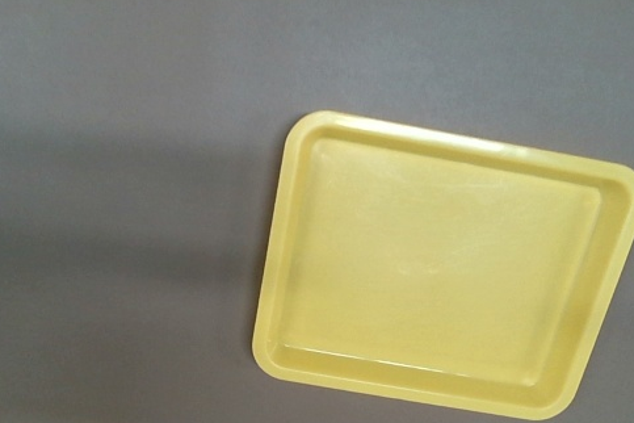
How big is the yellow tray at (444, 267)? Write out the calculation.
Physical size ~ 33.0 cm
Edge pixels: (271, 239), (609, 300)
Apparent size = sqrt((609 - 271)**2 + (300 - 239)**2) = 343 px
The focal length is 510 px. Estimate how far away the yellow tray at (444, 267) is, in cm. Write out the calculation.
Distance = focal length * physical size / apparent size = 510 * 33.0 / 343 = 49.1 cm
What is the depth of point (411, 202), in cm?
48.9
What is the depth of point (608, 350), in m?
0.53
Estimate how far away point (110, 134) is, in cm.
47.7
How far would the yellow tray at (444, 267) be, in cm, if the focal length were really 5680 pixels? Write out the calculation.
Distance = focal length * physical size / apparent size = 5680 * 33.0 / 343 = 546.5 cm
